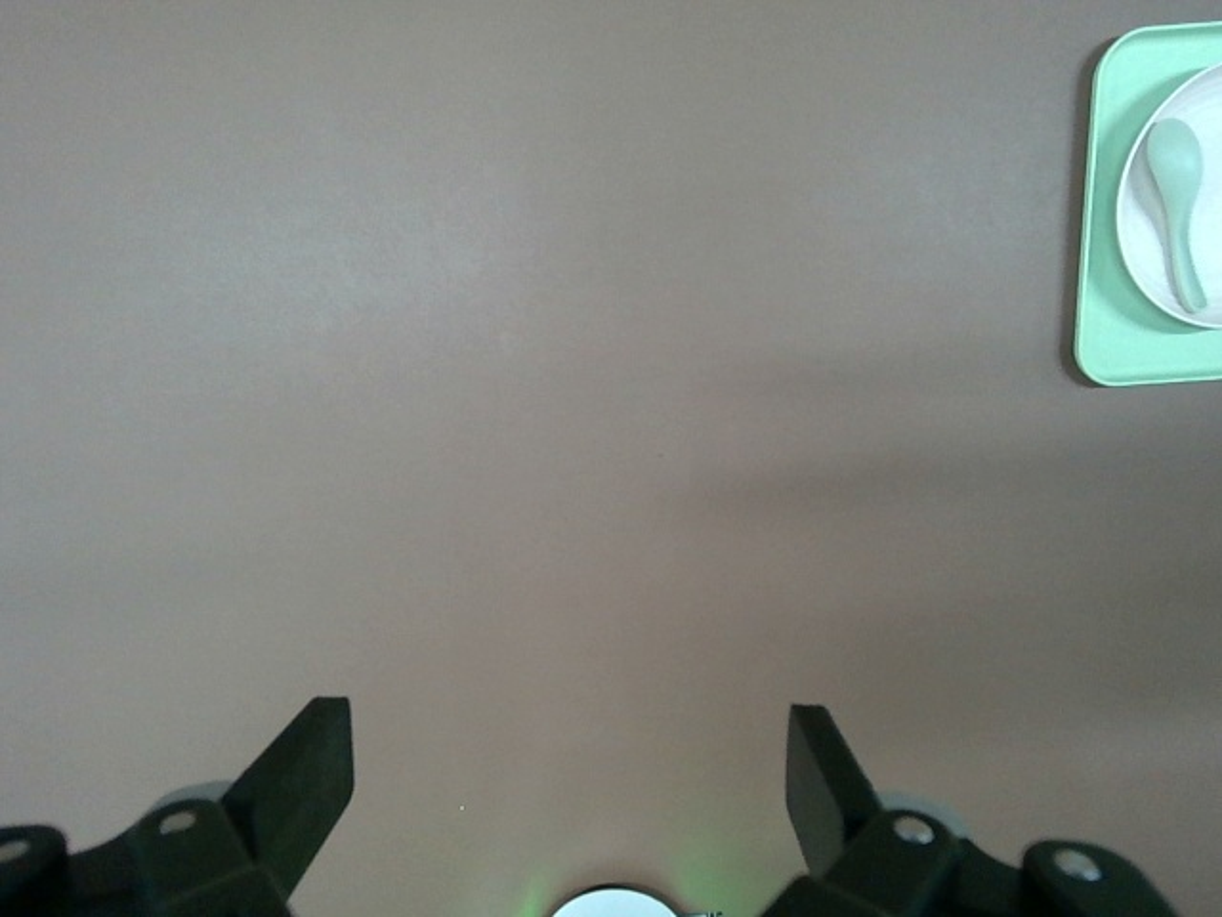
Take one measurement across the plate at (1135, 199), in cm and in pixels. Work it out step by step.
Actual size ≈ 16.3 cm
Opposite edges: (1169, 96), (1169, 314)
Apparent size = 314 - 96 = 218 px
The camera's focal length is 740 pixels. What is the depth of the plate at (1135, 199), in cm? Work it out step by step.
Depth = focal length * actual size / apparent size = 740 * 16.3 / 218 = 55.3 cm
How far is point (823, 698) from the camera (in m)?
0.665
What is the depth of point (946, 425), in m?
0.615
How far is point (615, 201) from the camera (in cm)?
57.5
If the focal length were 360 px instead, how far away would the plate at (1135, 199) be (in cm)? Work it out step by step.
Depth = focal length * actual size / apparent size = 360 * 16.3 / 218 = 26.9 cm
